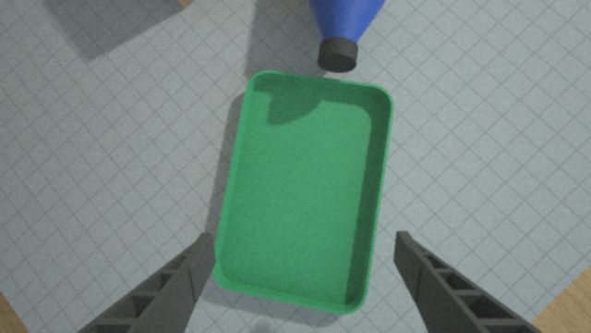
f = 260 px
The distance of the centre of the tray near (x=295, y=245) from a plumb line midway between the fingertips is 3.7 cm.
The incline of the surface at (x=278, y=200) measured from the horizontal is 0 deg.
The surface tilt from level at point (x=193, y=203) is 0 deg.
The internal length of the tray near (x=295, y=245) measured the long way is 17.8 cm.
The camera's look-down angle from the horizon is 83 deg.
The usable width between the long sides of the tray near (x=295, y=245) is 12.0 cm.
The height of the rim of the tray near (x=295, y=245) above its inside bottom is 1.2 cm.
